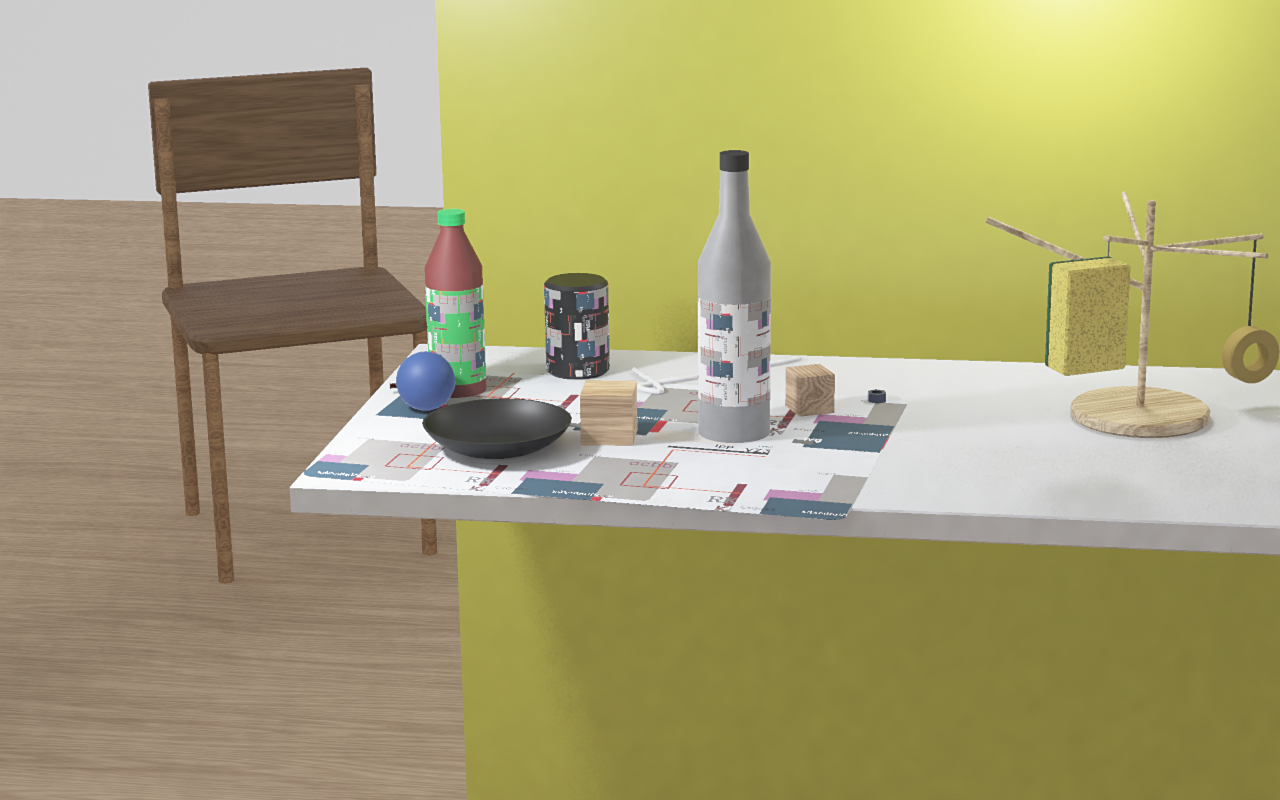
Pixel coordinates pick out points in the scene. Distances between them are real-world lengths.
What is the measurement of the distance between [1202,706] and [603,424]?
1.034m

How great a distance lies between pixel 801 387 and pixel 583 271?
21.11 inches

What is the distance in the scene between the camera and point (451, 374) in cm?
247.2

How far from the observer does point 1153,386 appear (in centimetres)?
254.1

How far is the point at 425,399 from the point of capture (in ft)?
8.066

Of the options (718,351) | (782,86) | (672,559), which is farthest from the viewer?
(672,559)

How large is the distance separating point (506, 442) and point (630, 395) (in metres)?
0.140

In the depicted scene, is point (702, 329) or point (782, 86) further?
point (782, 86)

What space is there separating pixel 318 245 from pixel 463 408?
14.054ft

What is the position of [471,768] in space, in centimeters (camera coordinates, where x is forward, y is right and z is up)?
(313.1, -23.4, -51.1)

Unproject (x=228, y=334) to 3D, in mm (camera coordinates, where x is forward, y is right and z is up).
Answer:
(3967, -723, 115)

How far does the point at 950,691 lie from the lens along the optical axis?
2986mm

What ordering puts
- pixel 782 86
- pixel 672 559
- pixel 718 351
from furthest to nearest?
pixel 672 559 > pixel 782 86 > pixel 718 351

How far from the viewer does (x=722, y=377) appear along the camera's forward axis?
234.8 centimetres

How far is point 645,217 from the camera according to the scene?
2859 mm

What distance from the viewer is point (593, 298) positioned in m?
2.568

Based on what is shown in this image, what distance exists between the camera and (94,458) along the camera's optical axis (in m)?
4.765

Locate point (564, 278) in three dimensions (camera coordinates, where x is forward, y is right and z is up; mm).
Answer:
(2599, -87, 140)

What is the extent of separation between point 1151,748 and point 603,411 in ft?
3.408

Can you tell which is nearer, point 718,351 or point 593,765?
point 718,351

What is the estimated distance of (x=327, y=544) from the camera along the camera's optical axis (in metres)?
4.262

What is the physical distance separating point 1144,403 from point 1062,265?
258 mm
